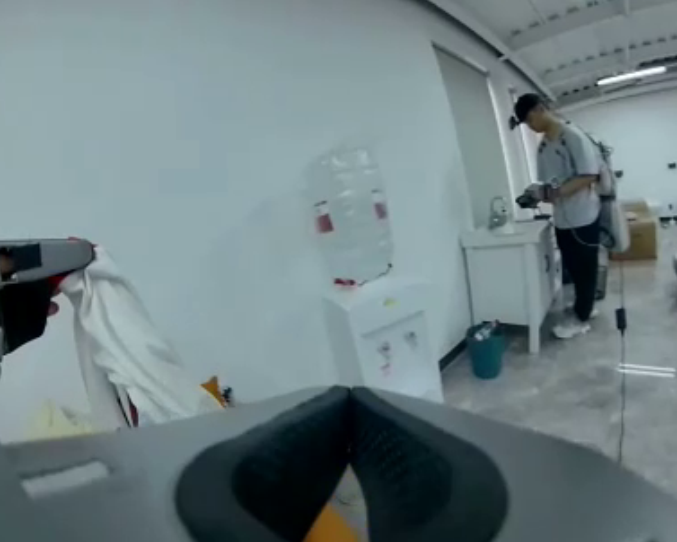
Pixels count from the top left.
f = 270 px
Give the depth of the spot at pixel (307, 76) relative to the camera. No need to be exact.
Answer:
Roughly 104 cm from the viewpoint.
Which one is less deep in the scene, the spot at pixel (532, 309) or the spot at pixel (345, 379)?
Answer:
Going with the spot at pixel (345, 379).
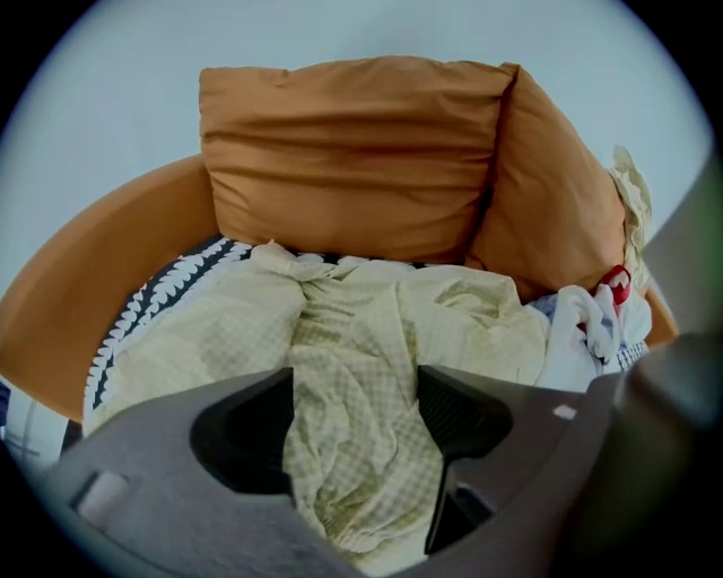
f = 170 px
Give the depth of the spot at pixel (250, 231) relative to the camera. No need to be exact.
Answer:
Roughly 25 cm from the viewpoint.
Which one is less deep in the scene, the spot at pixel (302, 184) or the spot at pixel (296, 320)?
Answer:
Going with the spot at pixel (296, 320).
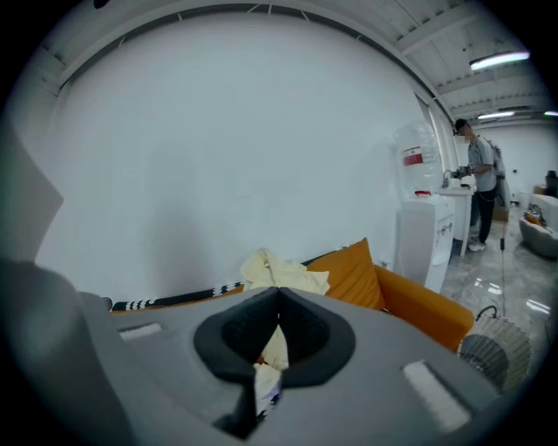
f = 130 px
Give the depth of the spot at pixel (275, 212) relative to the camera. No need to be exact.
Answer:
Roughly 57 cm from the viewpoint.
